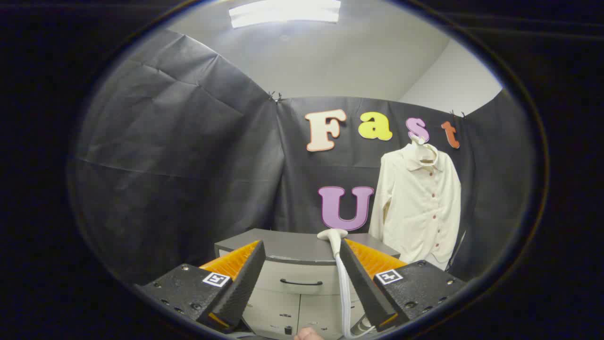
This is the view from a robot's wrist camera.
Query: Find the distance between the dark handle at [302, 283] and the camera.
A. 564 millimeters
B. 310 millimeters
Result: B
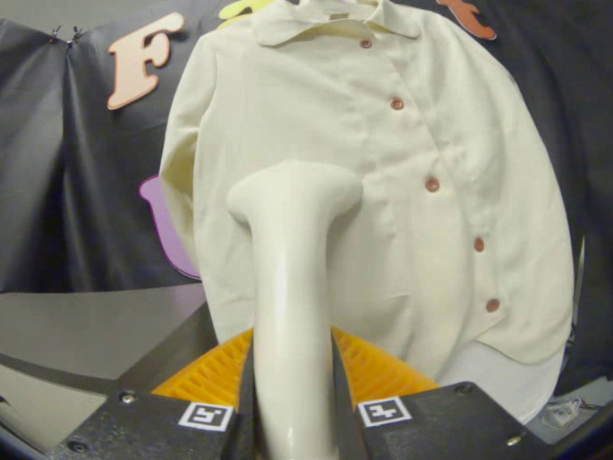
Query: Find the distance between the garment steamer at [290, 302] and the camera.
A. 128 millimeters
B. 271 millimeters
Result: A
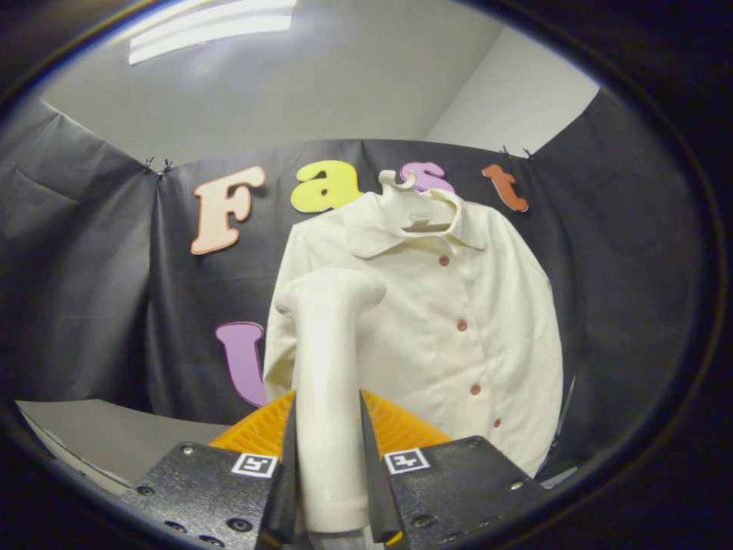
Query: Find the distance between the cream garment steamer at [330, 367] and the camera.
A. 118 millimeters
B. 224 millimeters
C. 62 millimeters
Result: A
